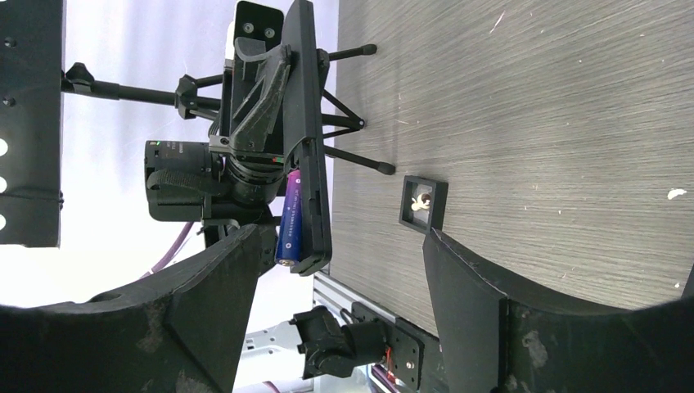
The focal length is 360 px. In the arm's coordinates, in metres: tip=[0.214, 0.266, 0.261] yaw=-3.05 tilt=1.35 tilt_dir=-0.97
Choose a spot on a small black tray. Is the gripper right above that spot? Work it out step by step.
Small black tray: at (425, 219)
Going straight down, the gripper lands at: (341, 237)
Error right in the picture ≈ -0.245 m, after correcting for the viewing angle (in raw pixels, the point is right of the landing spot)
Error up in the picture ≈ 0.033 m
Picture right, in the arm's axes = (cos(yaw), sin(yaw)) = (cos(-3.05), sin(-3.05)) = (-0.996, -0.091)
Picture up, in the arm's axes = (-sin(yaw), cos(yaw)) = (0.091, -0.996)
Move = error right · picture right + error up · picture up = -0.245 · (-0.996, -0.091) + 0.033 · (0.091, -0.996) = (0.247, -0.011) m
New position = tip + move = (0.214, 0.266) + (0.247, -0.011) = (0.461, 0.255) m
Length of the move = √(0.247² + (-0.011)²) = 0.247 m
Lined up (within 0.02 m)? 0.247 ≥ 0.02, so no
